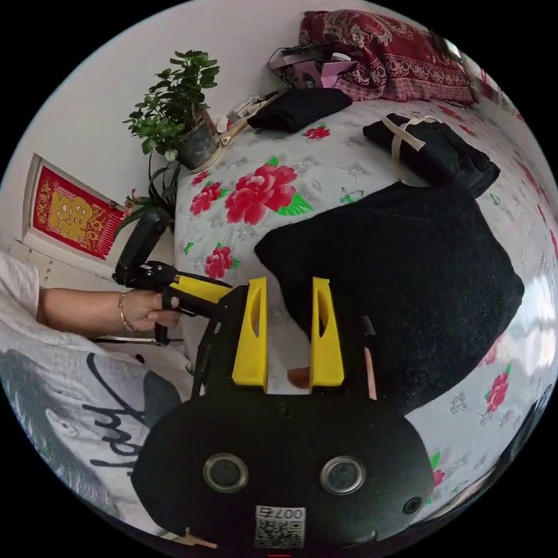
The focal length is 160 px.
What's the camera depth reading for the spot at 250,257, in centimetres? Answer: 31.7
What's the camera depth reading for the spot at 352,181, in centimetres? Answer: 28.1
What's the camera depth reading for the spot at 281,169, in centimetres? Answer: 36.0
What's the camera depth reading for the spot at 240,241, in centimetres? Answer: 33.8
What's the camera depth reading for the spot at 327,176, in centimetres? Answer: 30.6
What's the camera depth reading for the spot at 242,261, in centimetres? Answer: 32.1
How far off is the spot at 402,186 from whoever took this picture, in centimetres? Answer: 22.4
What's the distance between the spot at 402,186 and the spot at 352,181, in centimetres? Answer: 10.1
